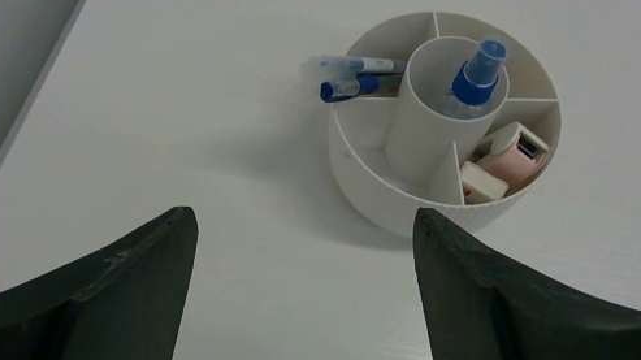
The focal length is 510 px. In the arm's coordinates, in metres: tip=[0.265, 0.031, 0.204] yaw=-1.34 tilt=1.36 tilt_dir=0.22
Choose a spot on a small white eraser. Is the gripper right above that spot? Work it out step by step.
Small white eraser: pixel (481, 187)
Where the gripper would land: (304, 332)
Error right in the picture ~ 0.108 m
Error up in the picture ~ 0.073 m
Picture right, in the arm's axes = (cos(yaw), sin(yaw)) = (cos(-1.34), sin(-1.34)) = (0.229, -0.973)
Picture up, in the arm's axes = (-sin(yaw), cos(yaw)) = (0.973, 0.229)
Move = error right * picture right + error up * picture up = 0.108 * (0.229, -0.973) + 0.073 * (0.973, 0.229) = (0.096, -0.088) m
Goal = tip + move = (0.265, 0.031) + (0.096, -0.088) = (0.361, -0.057) m
Length of the move = sqrt(0.096**2 + (-0.088)**2) = 0.130 m
Lined up (within 0.02 m)? 0.130 >= 0.02, so no
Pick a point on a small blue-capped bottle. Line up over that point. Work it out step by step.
Small blue-capped bottle: pixel (467, 99)
Where the gripper would land: (304, 332)
Error right in the picture ~ 0.093 m
Error up in the picture ~ 0.111 m
Picture right, in the arm's axes = (cos(yaw), sin(yaw)) = (cos(-1.34), sin(-1.34)) = (0.229, -0.973)
Picture up, in the arm's axes = (-sin(yaw), cos(yaw)) = (0.973, 0.229)
Move = error right * picture right + error up * picture up = 0.093 * (0.229, -0.973) + 0.111 * (0.973, 0.229) = (0.129, -0.065) m
Goal = tip + move = (0.265, 0.031) + (0.129, -0.065) = (0.394, -0.034) m
Length of the move = sqrt(0.129**2 + (-0.065)**2) = 0.144 m
Lined up already (within 0.02 m)? 0.144 >= 0.02, so no
